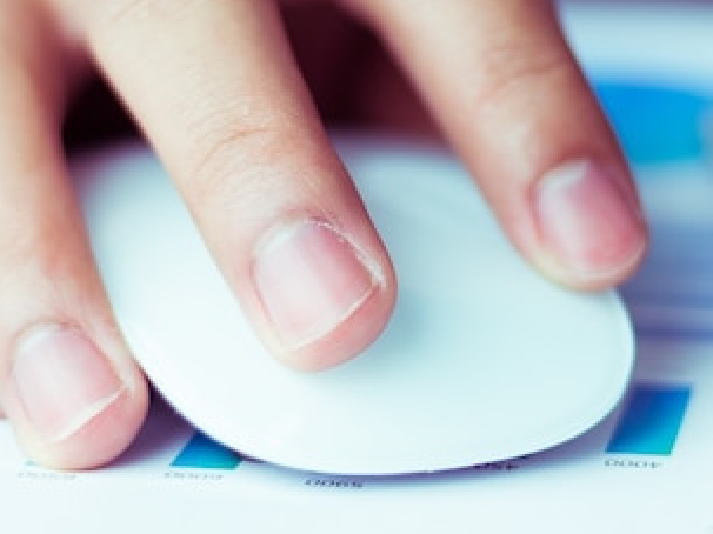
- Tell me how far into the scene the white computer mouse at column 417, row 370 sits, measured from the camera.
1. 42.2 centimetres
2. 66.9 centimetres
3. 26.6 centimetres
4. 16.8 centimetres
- 3
